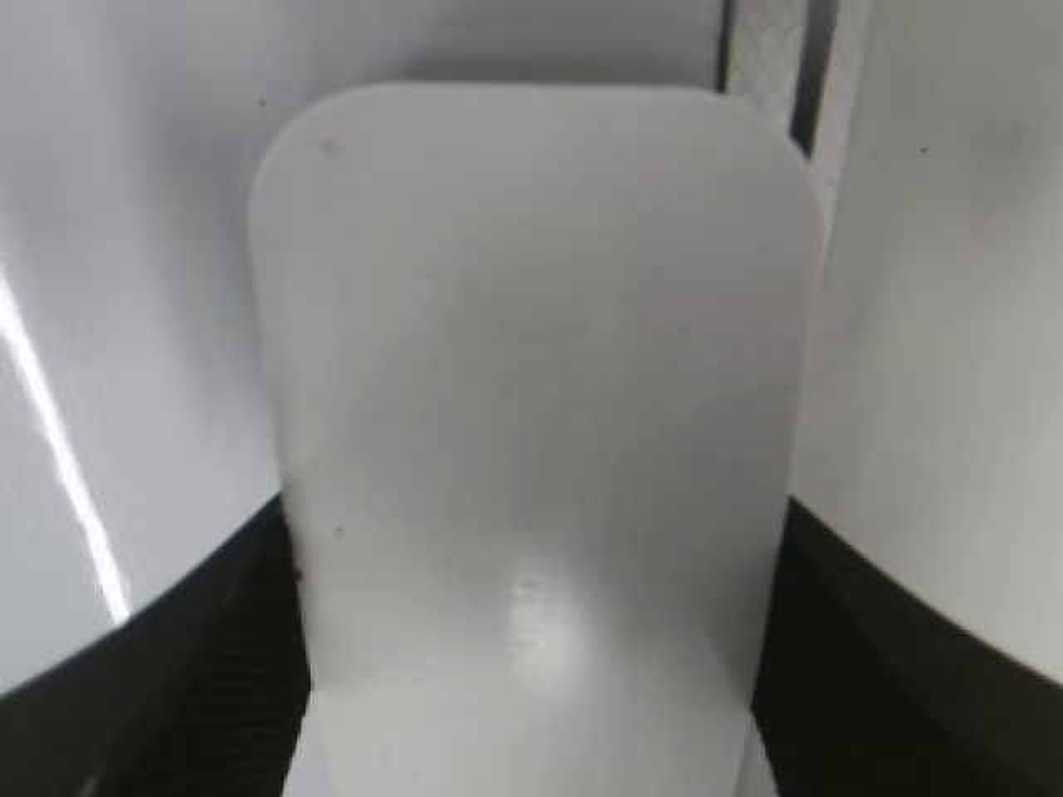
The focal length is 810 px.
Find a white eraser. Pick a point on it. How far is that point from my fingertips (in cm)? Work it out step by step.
Where the fingertips would meet: at (527, 539), depth: about 12.1 cm
White eraser: at (533, 430), depth: about 9.8 cm
Ahead = object depth - fingertip depth = 9.8 - 12.1 = -2.3 cm
Right of the fingertips: about 0.1 cm
Down from the fingertips: about -1.8 cm
Total distance = sqrt(ahead^2 + right^2 + down^2) = sqrt((-2.3)^2 + 0.1^2 + (-1.8)^2) = 2.9 cm
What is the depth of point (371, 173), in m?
0.087
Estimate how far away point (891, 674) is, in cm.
7.2
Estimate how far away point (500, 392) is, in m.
0.096
